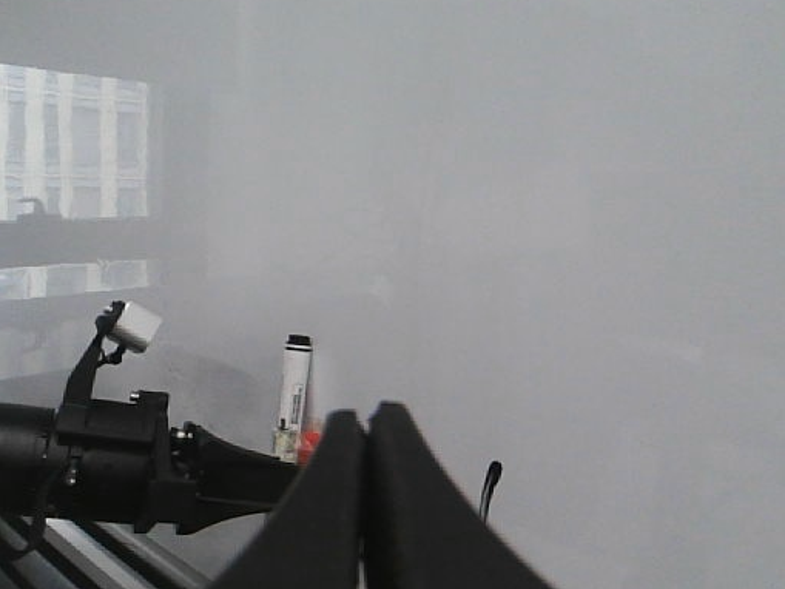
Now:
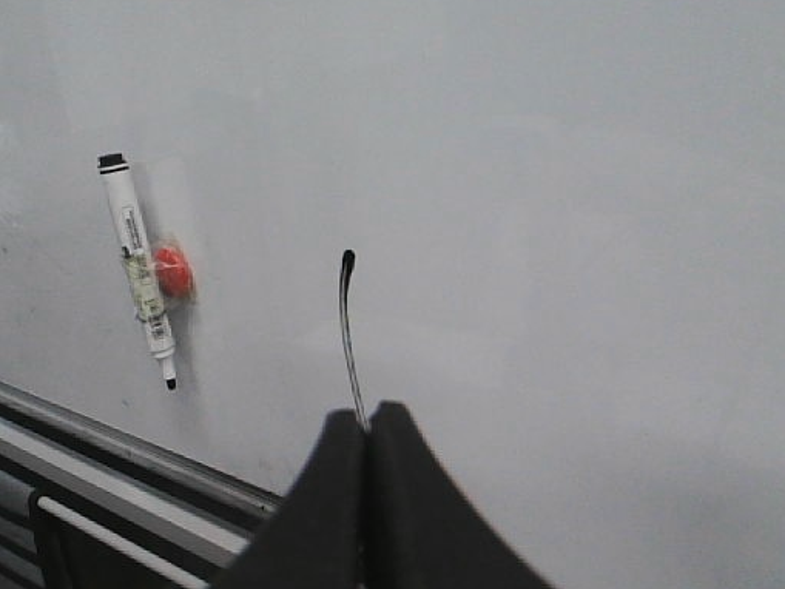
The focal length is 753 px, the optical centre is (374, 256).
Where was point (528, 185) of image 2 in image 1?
[689, 437]
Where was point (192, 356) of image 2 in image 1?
hidden
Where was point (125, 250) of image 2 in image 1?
[282, 422]
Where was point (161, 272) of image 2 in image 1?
[302, 452]
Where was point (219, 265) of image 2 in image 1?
hidden
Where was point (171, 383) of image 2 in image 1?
hidden
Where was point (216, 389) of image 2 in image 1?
hidden
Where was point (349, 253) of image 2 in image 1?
[496, 465]
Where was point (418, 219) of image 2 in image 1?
[571, 447]
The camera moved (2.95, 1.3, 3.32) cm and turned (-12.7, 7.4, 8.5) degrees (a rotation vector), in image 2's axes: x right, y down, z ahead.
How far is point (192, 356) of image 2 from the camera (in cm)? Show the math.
Match in image 1: hidden, so can't triangulate
Estimated depth: about 44.6 cm
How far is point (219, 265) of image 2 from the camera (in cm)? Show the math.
Match in image 1: hidden, so can't triangulate
Estimated depth: about 40.4 cm
